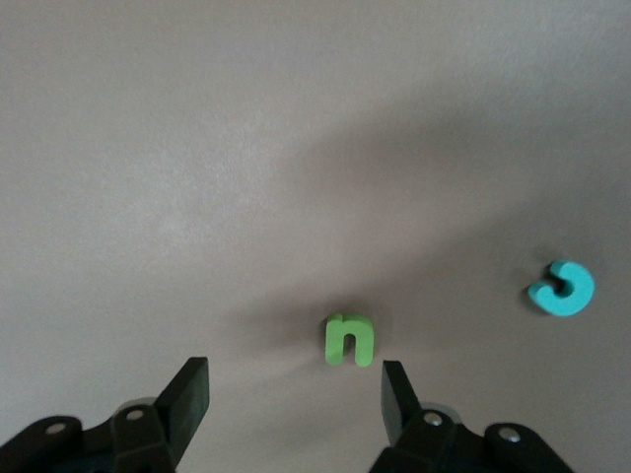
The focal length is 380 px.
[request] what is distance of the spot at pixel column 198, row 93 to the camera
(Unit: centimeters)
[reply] 17.4 centimeters.
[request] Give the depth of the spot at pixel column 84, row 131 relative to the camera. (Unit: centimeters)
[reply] 18.1 centimeters.
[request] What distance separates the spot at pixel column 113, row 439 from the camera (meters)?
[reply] 0.100 meters.
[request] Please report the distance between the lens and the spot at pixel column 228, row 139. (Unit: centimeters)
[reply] 17.7 centimeters.
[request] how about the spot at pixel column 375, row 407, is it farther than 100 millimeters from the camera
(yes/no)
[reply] Yes.
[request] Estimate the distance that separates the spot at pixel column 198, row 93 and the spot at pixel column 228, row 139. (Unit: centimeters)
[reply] 2.4 centimeters.
